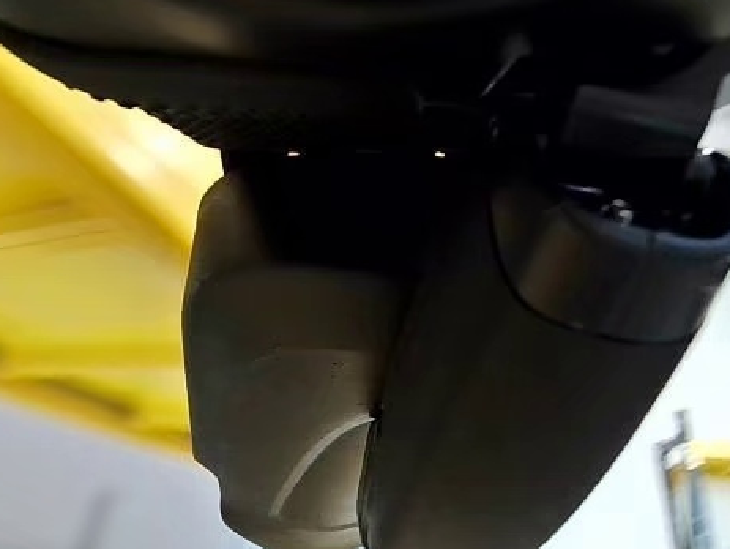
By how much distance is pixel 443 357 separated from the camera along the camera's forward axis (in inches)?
2.80

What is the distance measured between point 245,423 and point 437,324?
49mm

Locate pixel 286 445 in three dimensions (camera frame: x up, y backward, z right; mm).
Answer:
(-35, -99, -16)

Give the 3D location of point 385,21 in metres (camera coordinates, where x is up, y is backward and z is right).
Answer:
(0.027, -0.050, 0.002)

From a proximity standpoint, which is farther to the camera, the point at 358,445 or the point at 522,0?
the point at 358,445

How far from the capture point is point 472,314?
0.216 feet

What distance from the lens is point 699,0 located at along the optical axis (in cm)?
4.7

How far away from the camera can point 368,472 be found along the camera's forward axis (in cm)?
9.6

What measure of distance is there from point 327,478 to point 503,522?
38mm

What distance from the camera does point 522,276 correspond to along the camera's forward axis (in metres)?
0.060

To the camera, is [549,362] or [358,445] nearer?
[549,362]

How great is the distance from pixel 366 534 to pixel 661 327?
0.242 feet

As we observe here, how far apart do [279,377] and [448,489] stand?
1.39 inches

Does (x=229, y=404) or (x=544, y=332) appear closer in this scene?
(x=544, y=332)

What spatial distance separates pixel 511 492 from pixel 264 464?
52 mm

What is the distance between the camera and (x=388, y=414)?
3.31 inches

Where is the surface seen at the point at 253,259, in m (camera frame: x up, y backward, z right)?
(0.002, -0.080, -0.019)

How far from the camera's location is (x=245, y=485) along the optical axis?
0.358 ft

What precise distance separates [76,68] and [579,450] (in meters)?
0.085

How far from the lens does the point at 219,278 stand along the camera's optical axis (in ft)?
0.266

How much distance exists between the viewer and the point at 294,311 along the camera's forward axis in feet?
0.268
